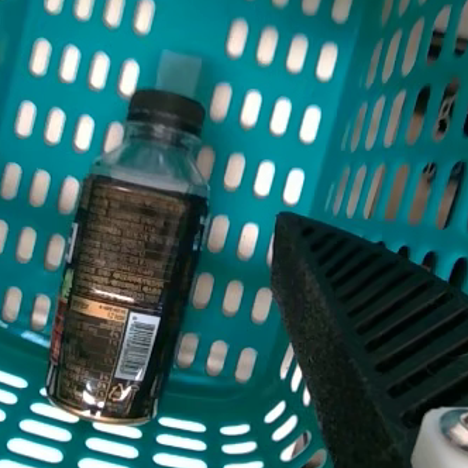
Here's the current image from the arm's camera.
The estimate for the length of the coffee bottle @ (127,285) is 6.3 inches.
The coffee bottle @ (127,285) lies at roughly 9.8 inches from the camera.
A grasp on the coffee bottle @ (127,285) requires a jaw opening of about 2.4 inches.
